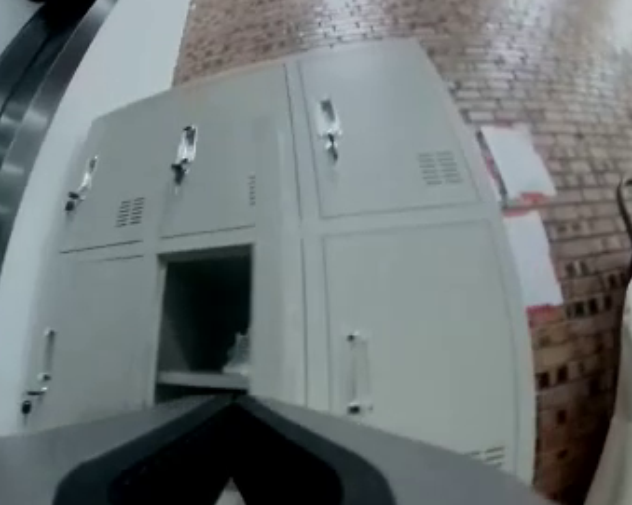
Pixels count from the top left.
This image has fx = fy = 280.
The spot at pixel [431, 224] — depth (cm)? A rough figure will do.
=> Around 44cm
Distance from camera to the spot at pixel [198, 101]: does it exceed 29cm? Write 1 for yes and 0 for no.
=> 1
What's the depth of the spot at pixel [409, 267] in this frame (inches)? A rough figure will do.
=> Around 16in
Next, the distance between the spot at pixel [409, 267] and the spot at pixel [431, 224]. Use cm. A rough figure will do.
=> Around 8cm
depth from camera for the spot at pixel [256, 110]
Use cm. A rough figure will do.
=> Around 55cm
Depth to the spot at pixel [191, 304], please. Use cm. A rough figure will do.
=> Around 53cm
